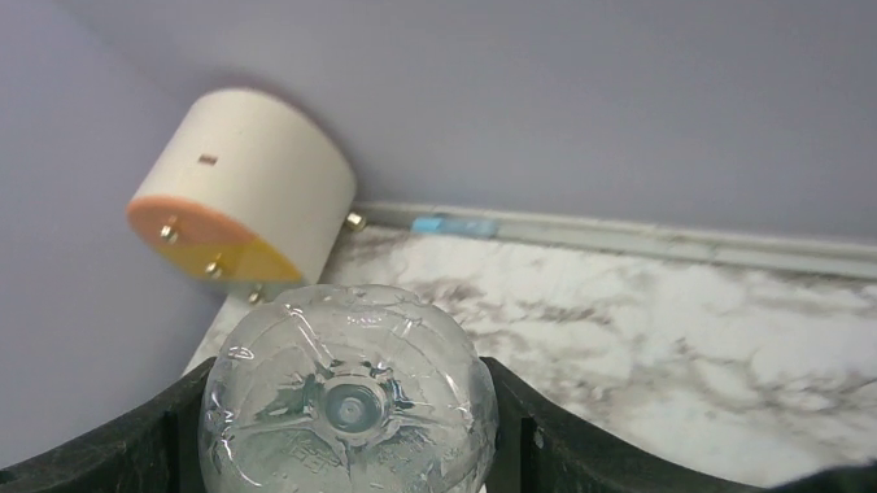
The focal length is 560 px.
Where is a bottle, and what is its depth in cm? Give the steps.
Location: (348, 427)
Opposite edges: (200, 445), (493, 445)
Size in the image = 493 - 200 = 293 px
True size ≈ 6.0 cm
Depth = focal length · true size / size in the image = 560 · 6.0 / 293 = 11.5 cm
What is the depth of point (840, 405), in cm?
40.8
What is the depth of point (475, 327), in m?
0.614
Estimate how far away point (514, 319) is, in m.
0.593
